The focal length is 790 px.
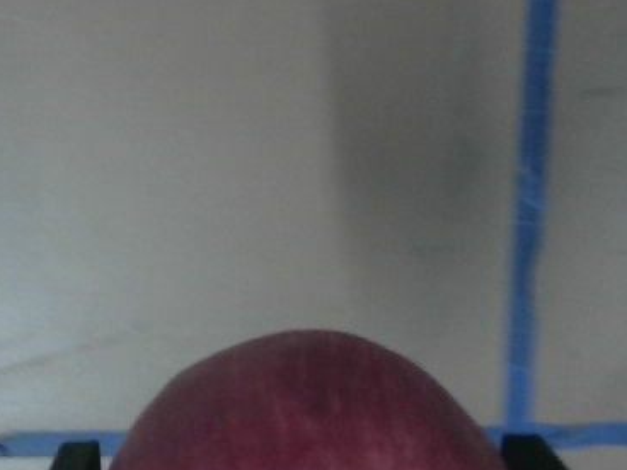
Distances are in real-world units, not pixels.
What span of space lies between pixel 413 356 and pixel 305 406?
0.147 meters

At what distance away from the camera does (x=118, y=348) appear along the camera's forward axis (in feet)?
0.883

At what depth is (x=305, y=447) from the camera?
0.426ft

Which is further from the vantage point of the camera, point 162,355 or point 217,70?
point 162,355

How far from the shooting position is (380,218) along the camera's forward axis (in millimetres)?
266

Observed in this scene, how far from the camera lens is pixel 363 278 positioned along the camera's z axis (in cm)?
27.1

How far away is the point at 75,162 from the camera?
253 millimetres

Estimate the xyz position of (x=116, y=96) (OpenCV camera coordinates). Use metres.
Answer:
(-0.063, -0.045, 0.249)

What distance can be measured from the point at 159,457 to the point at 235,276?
0.438 ft

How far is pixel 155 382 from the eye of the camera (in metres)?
0.273

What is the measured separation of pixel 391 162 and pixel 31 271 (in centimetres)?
12.5

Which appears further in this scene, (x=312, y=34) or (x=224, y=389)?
(x=312, y=34)

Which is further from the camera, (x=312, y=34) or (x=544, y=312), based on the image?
(x=544, y=312)

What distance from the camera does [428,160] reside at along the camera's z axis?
26.3cm

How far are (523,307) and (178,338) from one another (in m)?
0.117

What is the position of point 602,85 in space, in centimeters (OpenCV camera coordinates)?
(9.2, -4.8, 26.2)

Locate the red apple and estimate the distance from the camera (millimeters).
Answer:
[319,458], 129 millimeters

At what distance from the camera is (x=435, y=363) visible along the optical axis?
0.280 metres
